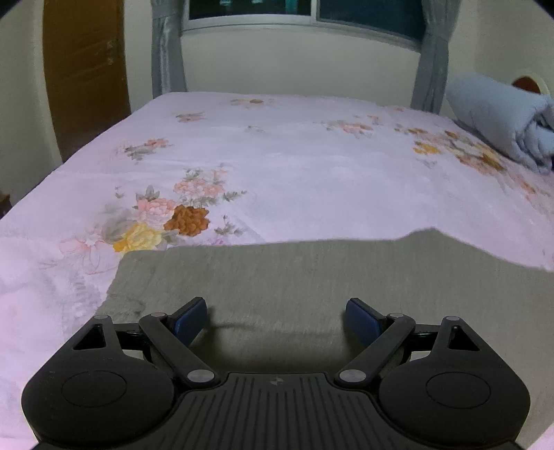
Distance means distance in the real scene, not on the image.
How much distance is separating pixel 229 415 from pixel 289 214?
0.284m

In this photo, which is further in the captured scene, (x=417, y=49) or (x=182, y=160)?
(x=417, y=49)

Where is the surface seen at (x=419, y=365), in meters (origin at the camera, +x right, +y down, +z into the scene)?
(0.041, 0.036, 0.060)

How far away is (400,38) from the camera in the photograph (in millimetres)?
1187

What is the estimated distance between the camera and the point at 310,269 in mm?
227

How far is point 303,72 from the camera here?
1.348 m

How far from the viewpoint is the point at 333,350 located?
0.144m

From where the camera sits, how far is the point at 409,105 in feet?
4.772

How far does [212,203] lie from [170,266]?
15.5 cm

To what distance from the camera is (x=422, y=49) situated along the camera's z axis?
1.172m

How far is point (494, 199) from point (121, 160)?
769 mm

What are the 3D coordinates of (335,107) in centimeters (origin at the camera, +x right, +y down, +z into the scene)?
(20.6, -46.9, 82.2)

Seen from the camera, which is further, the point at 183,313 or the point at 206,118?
the point at 206,118

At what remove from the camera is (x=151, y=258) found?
208mm

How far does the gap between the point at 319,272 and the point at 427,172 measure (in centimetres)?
37.4

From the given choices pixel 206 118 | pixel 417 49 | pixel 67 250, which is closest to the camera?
pixel 67 250

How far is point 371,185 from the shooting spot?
381mm
